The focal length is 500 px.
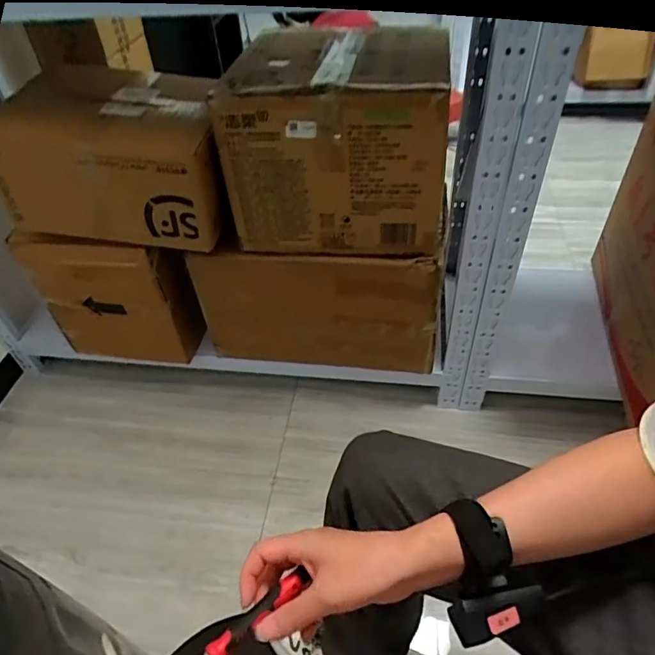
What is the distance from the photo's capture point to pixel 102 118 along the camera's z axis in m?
0.863

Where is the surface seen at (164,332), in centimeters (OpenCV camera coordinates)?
(-36.8, 1.1, 112.9)

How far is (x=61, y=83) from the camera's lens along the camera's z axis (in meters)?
0.887

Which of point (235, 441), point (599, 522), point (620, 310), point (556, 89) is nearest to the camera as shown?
point (599, 522)

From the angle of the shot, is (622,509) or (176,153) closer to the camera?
(622,509)

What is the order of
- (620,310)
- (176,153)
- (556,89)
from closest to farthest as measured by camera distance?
(556,89)
(176,153)
(620,310)

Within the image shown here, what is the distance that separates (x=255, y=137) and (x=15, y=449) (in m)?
0.992

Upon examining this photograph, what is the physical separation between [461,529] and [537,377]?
2.683ft

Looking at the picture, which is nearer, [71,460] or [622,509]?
[622,509]

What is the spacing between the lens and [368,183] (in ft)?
2.722

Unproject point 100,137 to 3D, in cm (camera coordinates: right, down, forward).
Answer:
(-38.0, -31.8, 83.9)

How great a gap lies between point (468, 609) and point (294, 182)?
0.683 metres

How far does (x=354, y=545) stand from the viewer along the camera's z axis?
376 millimetres

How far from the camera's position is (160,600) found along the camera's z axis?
95.7cm

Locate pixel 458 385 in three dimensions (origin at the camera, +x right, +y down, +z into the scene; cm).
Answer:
(30.2, 13.3, 115.3)

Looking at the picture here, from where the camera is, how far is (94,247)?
97.4 cm

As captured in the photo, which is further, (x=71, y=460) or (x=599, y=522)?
(x=71, y=460)

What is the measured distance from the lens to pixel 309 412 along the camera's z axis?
1235 mm

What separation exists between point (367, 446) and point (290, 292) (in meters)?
0.463

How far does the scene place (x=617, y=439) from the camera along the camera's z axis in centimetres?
40.0

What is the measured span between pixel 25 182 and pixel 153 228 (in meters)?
0.231

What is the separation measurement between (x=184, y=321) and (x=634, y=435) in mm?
916

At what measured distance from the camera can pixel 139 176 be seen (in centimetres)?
83.6
